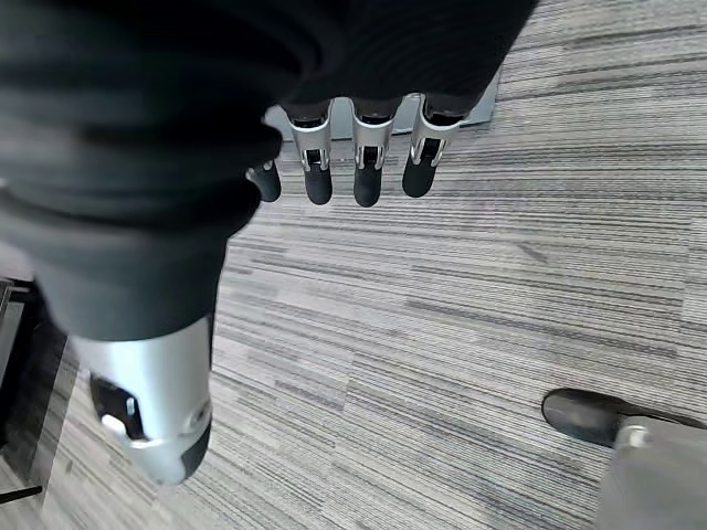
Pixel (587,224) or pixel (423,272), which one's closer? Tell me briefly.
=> Pixel (587,224), I think.
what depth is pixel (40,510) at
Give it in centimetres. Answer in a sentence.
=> I'd estimate 110.2 cm.
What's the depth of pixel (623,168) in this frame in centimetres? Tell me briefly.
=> Roughly 50.7 cm from the viewpoint.
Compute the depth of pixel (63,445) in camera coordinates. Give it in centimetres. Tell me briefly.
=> Estimated at 110.6 cm.
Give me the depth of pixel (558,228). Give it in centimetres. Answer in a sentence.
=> It's about 53.6 cm away.
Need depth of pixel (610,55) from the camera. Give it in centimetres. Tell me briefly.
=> Estimated at 53.4 cm.
